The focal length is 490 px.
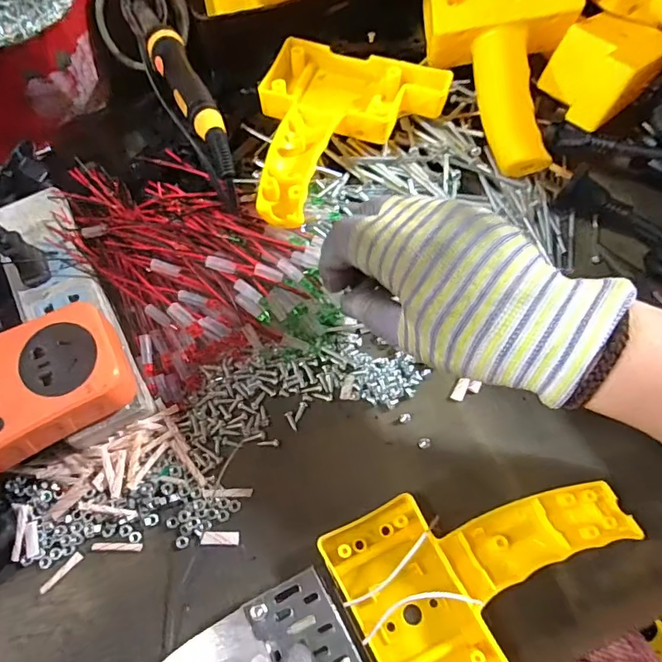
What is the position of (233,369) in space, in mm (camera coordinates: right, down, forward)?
(-66, 27, 322)

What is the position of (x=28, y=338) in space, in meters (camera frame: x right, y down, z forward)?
(-0.167, 0.004, 0.257)

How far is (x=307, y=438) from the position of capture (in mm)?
312

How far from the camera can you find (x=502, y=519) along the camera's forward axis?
279mm

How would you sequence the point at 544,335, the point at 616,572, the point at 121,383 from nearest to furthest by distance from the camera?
1. the point at 544,335
2. the point at 121,383
3. the point at 616,572

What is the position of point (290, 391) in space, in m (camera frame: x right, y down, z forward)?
(-0.028, 0.041, 0.321)

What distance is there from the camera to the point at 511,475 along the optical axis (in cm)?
30.4

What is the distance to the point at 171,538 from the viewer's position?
0.278 m

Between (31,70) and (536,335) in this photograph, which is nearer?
(536,335)

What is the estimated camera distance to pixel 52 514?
273 millimetres

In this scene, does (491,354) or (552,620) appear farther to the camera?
(552,620)

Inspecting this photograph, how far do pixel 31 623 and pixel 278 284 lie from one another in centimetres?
24.8

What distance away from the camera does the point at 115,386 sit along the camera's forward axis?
254 mm

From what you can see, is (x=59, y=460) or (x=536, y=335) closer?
(x=536, y=335)

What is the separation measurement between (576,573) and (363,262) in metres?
0.217

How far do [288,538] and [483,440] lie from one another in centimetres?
13.5

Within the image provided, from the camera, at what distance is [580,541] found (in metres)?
0.266

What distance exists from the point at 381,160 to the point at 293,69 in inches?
3.92

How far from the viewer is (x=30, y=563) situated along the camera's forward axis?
0.266 meters

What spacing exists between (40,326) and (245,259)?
0.129 metres

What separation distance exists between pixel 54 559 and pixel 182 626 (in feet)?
0.282

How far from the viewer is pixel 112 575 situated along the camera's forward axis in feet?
0.877

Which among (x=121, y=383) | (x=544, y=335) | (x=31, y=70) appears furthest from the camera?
(x=31, y=70)
